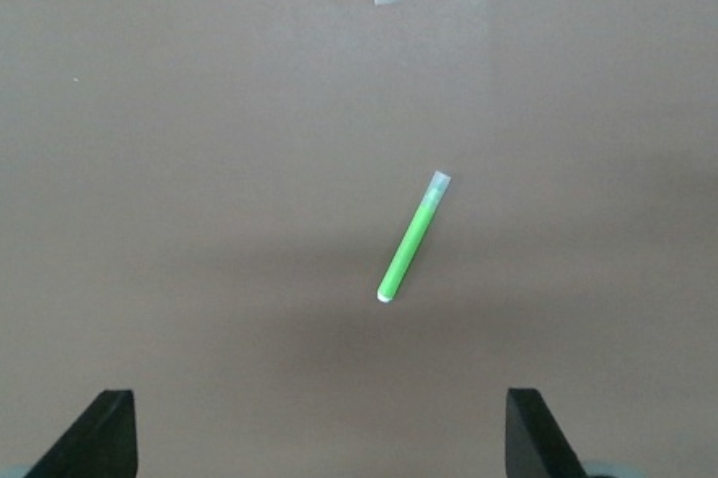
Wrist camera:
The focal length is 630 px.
Measured only along the gripper's pointing direction, how far away from the fingertips is the light green pen seen at (423,216), in cm?
Answer:
40.7
Can you confirm the light green pen seen at (423,216) lies to the right of the end effector? (yes/no)
Answer:
yes
